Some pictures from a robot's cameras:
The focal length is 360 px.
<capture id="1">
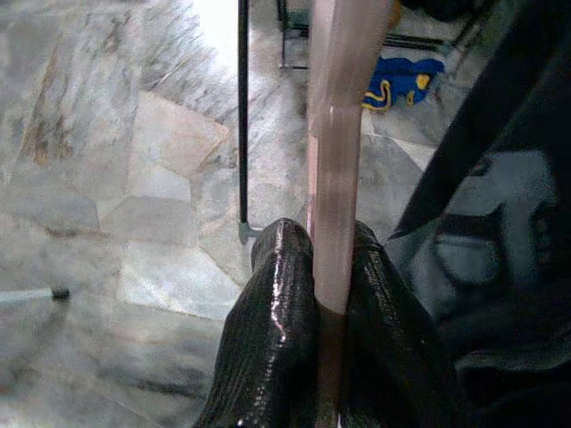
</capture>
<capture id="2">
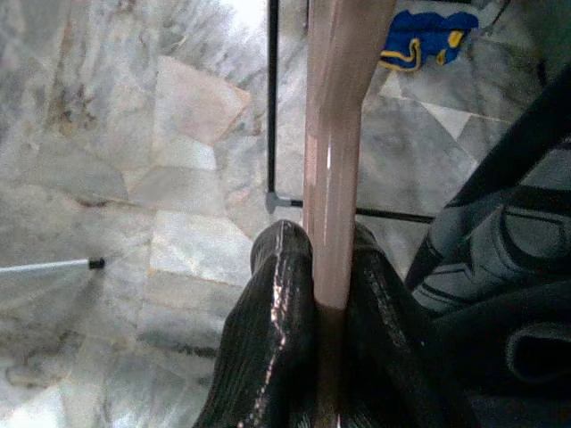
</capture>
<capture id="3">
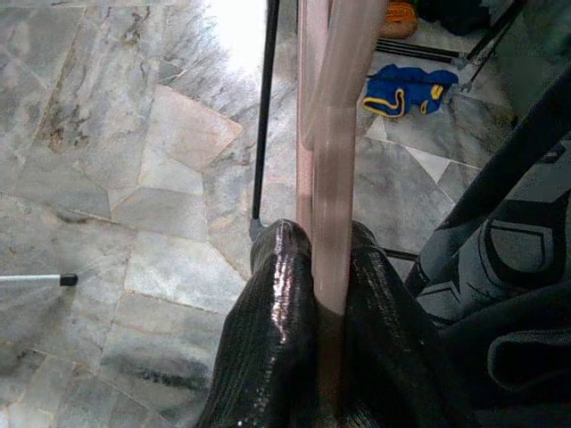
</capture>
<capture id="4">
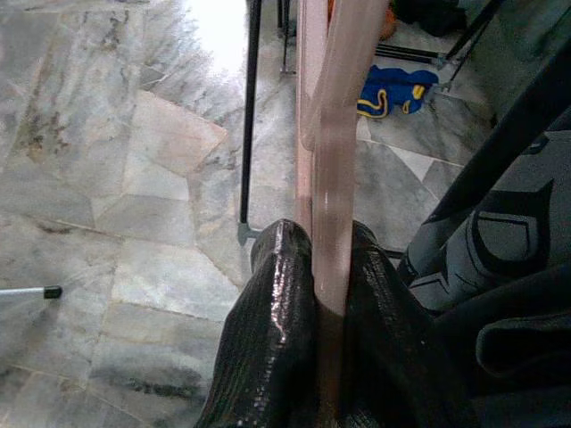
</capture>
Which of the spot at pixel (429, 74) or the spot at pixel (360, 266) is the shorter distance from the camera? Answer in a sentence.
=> The spot at pixel (360, 266) is closer.
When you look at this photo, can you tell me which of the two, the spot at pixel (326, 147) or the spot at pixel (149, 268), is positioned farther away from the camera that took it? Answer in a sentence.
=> The spot at pixel (149, 268), it's more distant.
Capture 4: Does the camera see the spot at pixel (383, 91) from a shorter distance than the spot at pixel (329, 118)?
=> nope
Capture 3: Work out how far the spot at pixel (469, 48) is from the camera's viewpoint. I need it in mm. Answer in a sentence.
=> I'd say 1252 mm.
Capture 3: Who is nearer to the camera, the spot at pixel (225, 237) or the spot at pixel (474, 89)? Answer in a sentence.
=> I'd say the spot at pixel (225, 237).
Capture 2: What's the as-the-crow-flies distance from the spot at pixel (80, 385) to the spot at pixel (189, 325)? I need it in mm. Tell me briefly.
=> Estimated: 245 mm.
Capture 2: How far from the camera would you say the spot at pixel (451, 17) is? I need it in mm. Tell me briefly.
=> Somewhere near 1036 mm.
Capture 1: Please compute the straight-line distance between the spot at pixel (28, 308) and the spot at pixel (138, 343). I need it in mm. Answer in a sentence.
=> It comes to 263 mm.
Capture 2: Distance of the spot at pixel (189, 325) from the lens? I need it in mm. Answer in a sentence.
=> It's about 773 mm away.
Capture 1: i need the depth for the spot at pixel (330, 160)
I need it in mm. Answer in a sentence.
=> It's 62 mm away.
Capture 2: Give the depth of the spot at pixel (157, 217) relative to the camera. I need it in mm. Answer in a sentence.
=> It's about 865 mm away.
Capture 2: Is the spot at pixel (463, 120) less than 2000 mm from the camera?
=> yep
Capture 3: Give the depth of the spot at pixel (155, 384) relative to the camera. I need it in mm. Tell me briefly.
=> About 706 mm.
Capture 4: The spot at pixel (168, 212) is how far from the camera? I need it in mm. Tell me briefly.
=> Roughly 885 mm.
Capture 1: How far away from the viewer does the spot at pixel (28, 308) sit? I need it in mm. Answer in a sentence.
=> The camera is 790 mm from the spot at pixel (28, 308).
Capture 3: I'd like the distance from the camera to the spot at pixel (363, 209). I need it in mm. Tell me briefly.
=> 912 mm, roughly.
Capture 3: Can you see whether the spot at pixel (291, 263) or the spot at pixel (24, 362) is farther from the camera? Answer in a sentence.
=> The spot at pixel (24, 362) is the more distant one.
